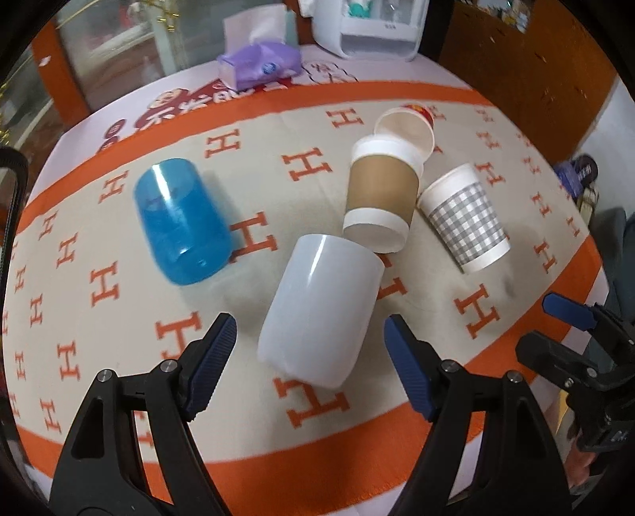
The white cup @ x=321, y=310 and point x=342, y=365 are 3.7 cm apart.
Ranking the white cup @ x=321, y=310 and point x=113, y=328 by depth, the farther comes out as point x=113, y=328.
The distance from the camera to point x=342, y=365 is 13.5 cm.
Between point x=274, y=176 and point x=317, y=322, the object deeper in the scene is point x=274, y=176.
The real-world distance between point x=371, y=411 and point x=301, y=354 is approximately 8.9 cm.
The depth of point x=456, y=253 exceeds that of point x=301, y=354 by 6.8 cm.
The straight-line distance between point x=274, y=176 and point x=113, y=328 is 23.4 cm.
The range from the camera to point x=371, y=411 is 15.5 cm.
